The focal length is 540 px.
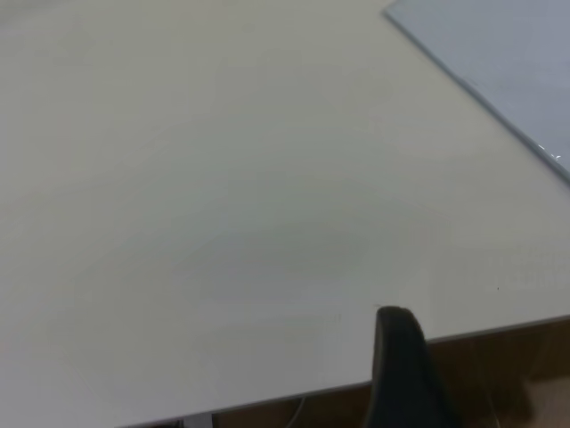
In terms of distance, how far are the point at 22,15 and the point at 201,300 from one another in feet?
1.389

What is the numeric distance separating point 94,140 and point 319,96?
0.783 feet

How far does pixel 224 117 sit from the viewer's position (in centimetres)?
57.6

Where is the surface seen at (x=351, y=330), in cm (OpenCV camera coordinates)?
(5.2, 9.6, 47.5)

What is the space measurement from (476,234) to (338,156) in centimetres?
15.2

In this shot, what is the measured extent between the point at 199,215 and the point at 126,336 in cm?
12.9

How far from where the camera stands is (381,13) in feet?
2.058

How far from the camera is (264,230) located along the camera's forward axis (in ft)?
1.701

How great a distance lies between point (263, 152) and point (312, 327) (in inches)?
7.38

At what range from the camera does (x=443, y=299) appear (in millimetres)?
483

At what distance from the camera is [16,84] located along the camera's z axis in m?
0.605

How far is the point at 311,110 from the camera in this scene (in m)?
0.575

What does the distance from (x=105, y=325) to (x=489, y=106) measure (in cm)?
43.1

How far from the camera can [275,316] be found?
0.483 meters

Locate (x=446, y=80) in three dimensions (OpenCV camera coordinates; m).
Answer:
(0.165, -0.149, 0.583)

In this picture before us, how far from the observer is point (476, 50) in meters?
0.595

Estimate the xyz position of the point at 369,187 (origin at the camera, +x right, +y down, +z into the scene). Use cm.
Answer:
(7.6, -3.2, 53.3)

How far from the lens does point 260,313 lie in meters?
0.484
